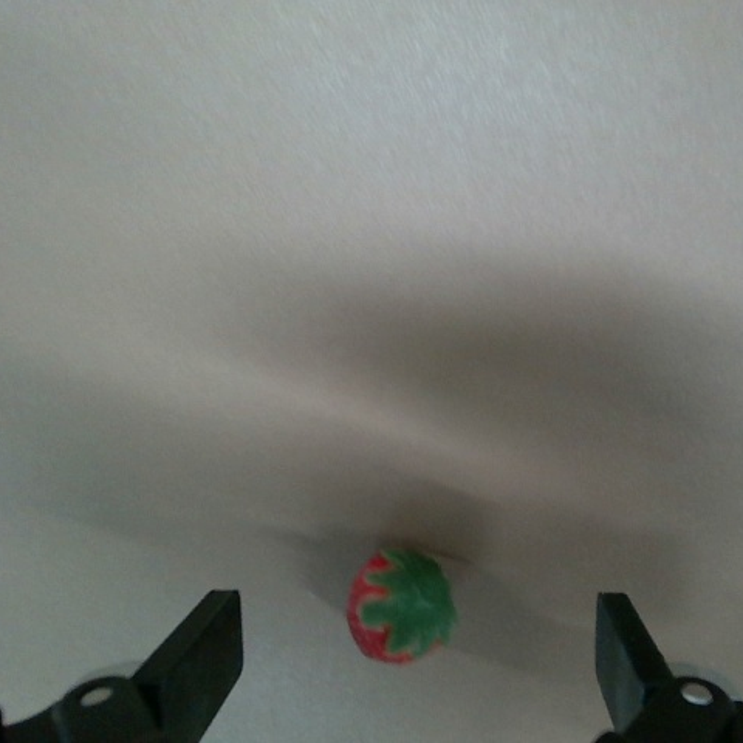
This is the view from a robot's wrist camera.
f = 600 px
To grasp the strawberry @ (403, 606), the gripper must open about 3.3 centimeters.
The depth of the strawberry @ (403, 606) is 16.6 centimeters.
